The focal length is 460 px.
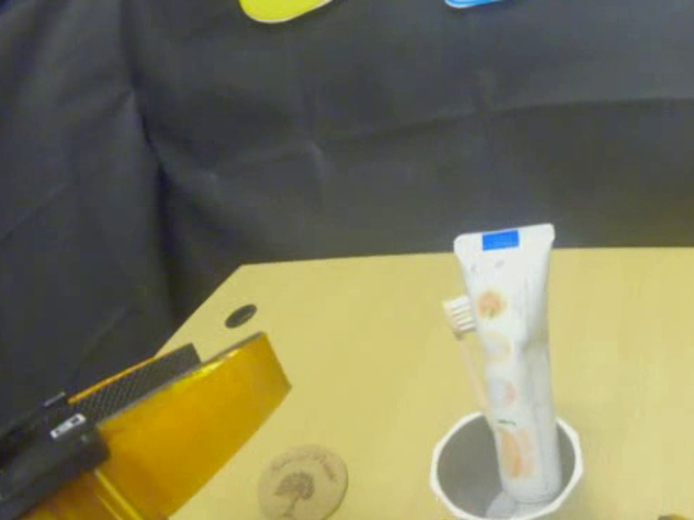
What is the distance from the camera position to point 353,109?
2.222 ft

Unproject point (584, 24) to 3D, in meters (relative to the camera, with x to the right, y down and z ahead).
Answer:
(0.228, -0.325, 0.409)

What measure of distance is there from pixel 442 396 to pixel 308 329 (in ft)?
0.77

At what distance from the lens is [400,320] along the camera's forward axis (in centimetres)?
50.5

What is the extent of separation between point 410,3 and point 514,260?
1.708 feet

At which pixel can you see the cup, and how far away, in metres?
(508, 491), 0.189 metres

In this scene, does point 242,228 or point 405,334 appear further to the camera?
point 242,228

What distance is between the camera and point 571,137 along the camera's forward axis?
0.49 meters

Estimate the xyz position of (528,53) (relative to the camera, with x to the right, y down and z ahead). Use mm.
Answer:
(187, -295, 474)

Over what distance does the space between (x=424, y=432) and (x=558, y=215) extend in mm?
377

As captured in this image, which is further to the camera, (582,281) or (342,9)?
(342,9)

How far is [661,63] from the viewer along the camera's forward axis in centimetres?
37.2

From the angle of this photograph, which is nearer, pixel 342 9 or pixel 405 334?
pixel 405 334

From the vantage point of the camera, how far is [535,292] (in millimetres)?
196

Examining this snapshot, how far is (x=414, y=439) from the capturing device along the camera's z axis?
0.34 metres

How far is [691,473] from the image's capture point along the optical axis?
198 mm

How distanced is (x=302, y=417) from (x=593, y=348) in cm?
29.1

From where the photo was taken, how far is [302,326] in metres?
0.58
